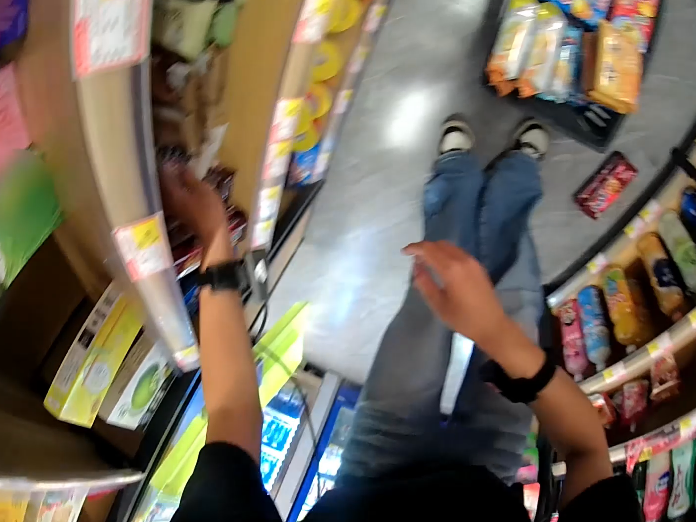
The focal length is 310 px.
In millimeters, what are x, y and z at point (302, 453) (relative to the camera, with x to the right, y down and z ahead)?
(-297, 1290, 1728)

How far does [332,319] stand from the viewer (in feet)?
5.50

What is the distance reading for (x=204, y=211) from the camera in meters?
0.35

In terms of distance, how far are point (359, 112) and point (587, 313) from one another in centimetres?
95.2

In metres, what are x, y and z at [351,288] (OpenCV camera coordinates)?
(0.019, 0.129, 1.430)

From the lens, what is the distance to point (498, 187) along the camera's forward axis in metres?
0.69

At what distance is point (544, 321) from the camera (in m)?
0.94

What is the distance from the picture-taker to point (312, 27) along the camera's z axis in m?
0.29

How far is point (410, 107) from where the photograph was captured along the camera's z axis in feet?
2.44

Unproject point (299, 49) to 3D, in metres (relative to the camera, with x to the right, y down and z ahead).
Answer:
(-0.059, -0.258, 0.304)

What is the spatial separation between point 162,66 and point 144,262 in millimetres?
254

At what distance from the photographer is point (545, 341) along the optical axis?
899 millimetres

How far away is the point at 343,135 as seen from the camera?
32.97 inches

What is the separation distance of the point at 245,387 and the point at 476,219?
630mm

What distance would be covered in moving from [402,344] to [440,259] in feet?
0.76

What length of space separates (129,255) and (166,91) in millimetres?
237

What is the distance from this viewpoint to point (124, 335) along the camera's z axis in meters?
0.27

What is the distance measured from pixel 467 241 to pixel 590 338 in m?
0.57
